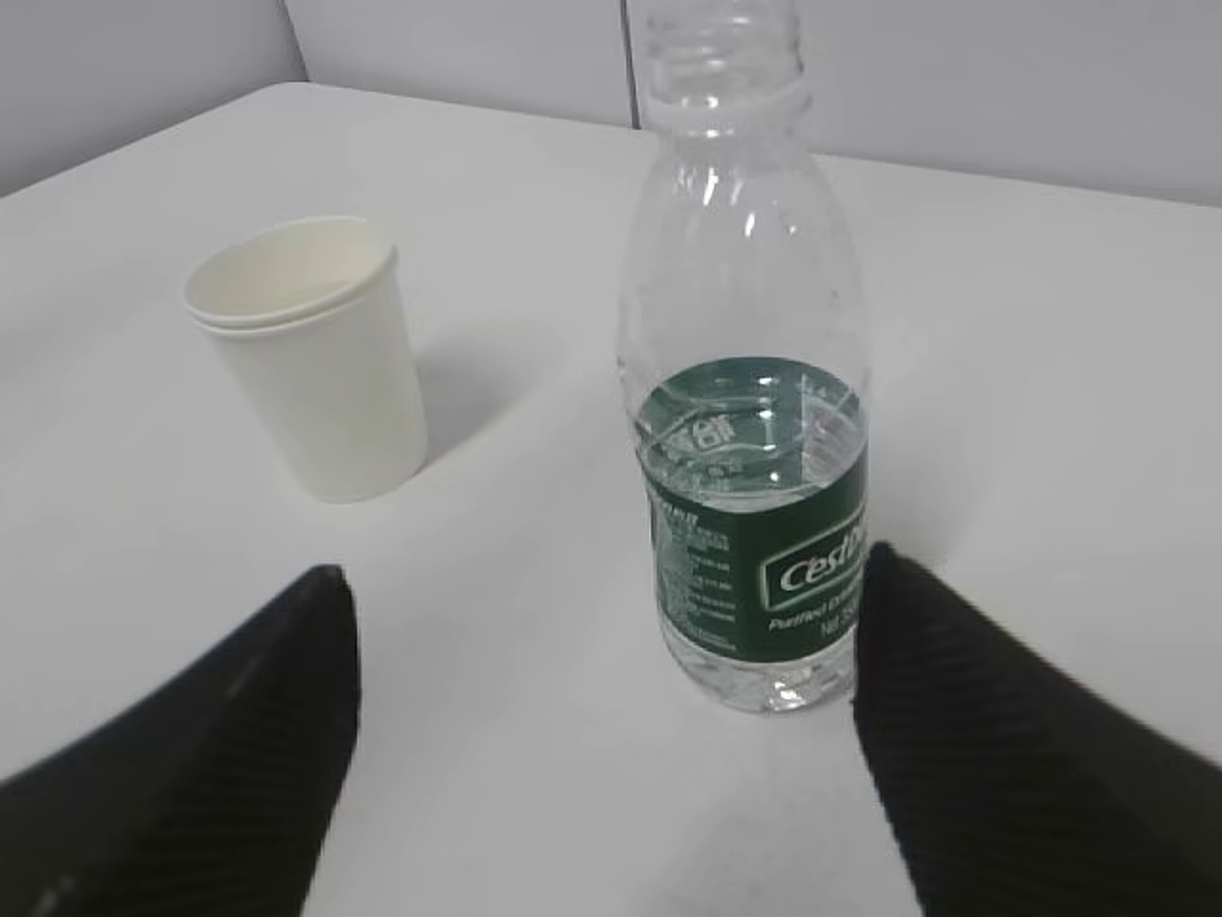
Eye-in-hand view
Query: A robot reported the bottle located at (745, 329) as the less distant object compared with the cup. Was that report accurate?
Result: yes
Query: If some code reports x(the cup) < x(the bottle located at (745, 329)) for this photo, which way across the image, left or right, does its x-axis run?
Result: right
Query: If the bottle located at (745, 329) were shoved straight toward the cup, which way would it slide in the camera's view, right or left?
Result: left
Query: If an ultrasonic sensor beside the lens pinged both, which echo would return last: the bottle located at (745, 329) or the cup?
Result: the cup
